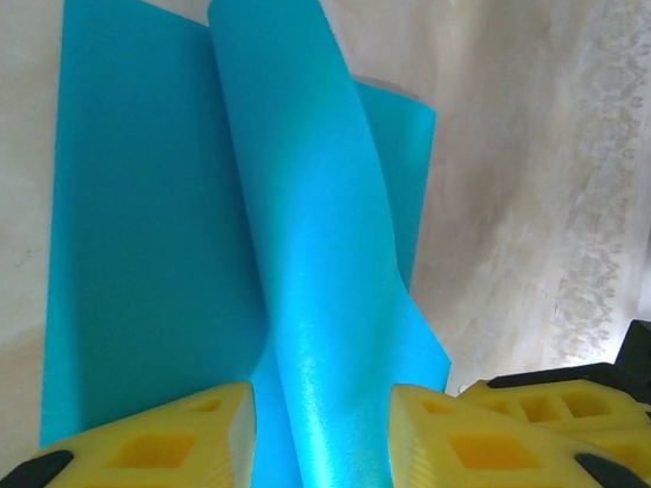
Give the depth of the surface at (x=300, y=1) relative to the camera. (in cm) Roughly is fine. about 7 cm
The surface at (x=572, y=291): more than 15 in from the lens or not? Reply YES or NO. NO
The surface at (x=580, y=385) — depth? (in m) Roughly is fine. about 0.13 m
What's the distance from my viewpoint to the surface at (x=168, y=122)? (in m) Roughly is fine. about 0.08 m
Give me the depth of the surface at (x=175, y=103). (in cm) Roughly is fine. about 8 cm
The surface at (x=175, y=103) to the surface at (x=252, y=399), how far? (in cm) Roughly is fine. about 6 cm
